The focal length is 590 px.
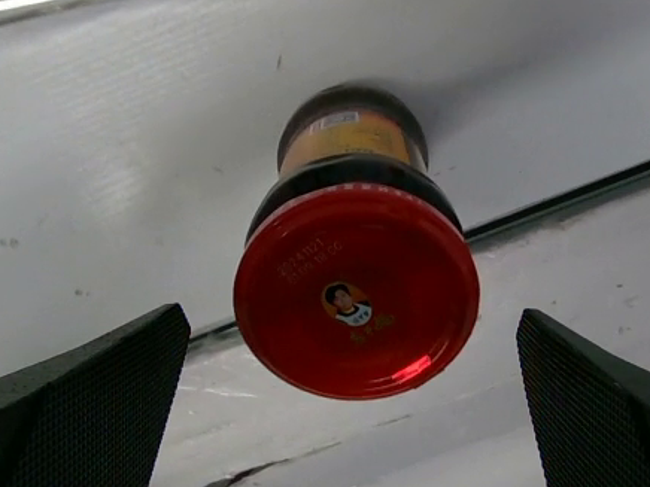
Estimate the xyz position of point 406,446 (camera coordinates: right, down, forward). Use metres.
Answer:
(0.051, 0.126, 0.357)

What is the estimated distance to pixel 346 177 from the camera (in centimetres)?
13.9

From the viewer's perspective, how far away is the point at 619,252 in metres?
0.280

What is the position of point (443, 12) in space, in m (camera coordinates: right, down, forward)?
(0.050, -0.097, 0.240)

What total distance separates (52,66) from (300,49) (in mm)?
106

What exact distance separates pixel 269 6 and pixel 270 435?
23.7cm

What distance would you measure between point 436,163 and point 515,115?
41mm

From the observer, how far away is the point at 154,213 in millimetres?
289

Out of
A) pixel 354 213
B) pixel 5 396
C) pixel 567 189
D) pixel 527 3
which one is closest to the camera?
pixel 5 396

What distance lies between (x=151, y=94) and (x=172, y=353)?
0.154 m

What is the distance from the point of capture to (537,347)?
12.8cm

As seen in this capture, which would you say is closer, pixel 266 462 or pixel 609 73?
pixel 609 73

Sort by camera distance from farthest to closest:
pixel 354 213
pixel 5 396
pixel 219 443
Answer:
pixel 219 443 → pixel 354 213 → pixel 5 396

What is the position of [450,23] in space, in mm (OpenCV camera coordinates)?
(53, -93, 242)

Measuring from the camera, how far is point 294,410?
337mm

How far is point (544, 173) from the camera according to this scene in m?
0.269

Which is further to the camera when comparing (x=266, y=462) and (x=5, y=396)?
(x=266, y=462)

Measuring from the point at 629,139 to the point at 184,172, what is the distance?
208 millimetres

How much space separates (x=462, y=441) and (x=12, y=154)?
29.2cm

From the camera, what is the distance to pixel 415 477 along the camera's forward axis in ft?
1.227

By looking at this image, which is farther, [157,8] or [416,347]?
[157,8]

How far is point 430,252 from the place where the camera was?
0.449 ft

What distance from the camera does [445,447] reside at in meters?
0.359
